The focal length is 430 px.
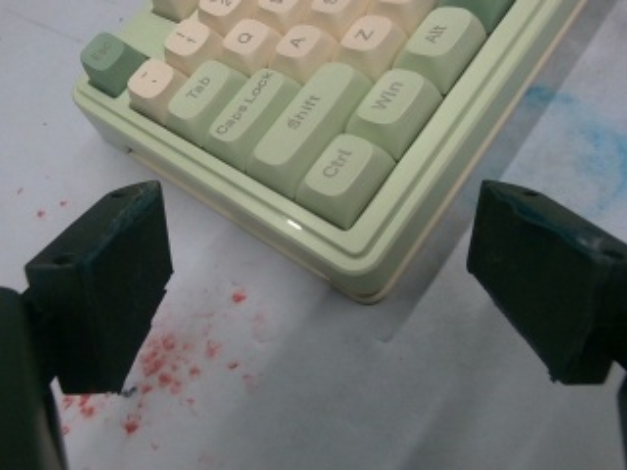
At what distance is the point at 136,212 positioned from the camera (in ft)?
0.292

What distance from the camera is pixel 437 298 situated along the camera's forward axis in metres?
0.116

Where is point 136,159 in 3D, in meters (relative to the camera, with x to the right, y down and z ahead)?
(-0.074, -0.032, 0.176)

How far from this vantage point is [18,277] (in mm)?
169

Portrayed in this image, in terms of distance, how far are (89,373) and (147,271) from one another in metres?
0.025

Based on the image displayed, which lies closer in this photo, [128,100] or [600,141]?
[600,141]

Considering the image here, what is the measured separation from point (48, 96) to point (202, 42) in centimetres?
13.0

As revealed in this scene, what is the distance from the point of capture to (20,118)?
0.716ft

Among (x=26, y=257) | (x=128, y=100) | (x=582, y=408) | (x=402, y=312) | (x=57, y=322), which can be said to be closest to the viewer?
(x=57, y=322)

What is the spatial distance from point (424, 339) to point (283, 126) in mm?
69

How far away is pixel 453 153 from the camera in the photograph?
0.111m

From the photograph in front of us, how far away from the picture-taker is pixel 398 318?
11.7 centimetres

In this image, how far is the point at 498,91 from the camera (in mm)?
115

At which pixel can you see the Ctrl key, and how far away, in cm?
(336,177), 10.7 cm

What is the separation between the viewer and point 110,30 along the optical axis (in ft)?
0.743

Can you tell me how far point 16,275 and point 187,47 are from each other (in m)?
0.116

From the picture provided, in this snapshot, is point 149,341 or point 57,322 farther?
point 149,341

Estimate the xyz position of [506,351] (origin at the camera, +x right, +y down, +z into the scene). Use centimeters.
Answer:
(4.7, 2.9, 10.6)
